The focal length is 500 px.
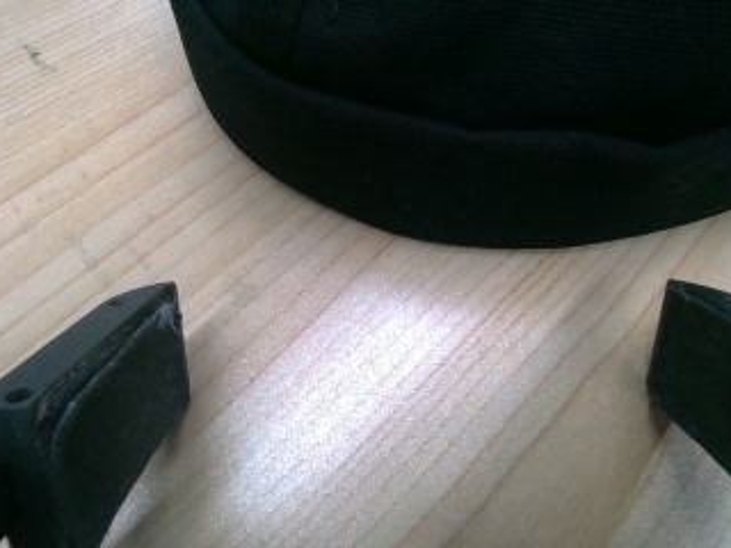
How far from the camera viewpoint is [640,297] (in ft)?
0.375

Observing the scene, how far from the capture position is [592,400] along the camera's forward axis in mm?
104

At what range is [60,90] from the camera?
0.146 meters

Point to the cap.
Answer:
(521,117)

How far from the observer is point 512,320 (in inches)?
4.44

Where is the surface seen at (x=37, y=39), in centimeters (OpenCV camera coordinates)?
(-10.2, -7.3, 15.3)

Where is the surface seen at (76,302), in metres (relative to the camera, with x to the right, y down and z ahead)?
(-0.068, 0.007, 0.116)

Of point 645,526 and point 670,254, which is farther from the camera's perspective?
point 670,254

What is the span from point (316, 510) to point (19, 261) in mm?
93

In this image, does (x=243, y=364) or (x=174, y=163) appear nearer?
(x=243, y=364)

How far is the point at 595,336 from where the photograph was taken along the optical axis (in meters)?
0.110

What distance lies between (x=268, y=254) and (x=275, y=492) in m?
0.054

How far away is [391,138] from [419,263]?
0.101ft

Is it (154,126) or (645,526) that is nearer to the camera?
(645,526)

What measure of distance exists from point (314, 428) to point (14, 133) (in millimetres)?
119

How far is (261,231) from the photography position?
0.124 meters

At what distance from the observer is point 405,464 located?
0.100 meters

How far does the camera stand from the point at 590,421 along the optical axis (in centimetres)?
10.2
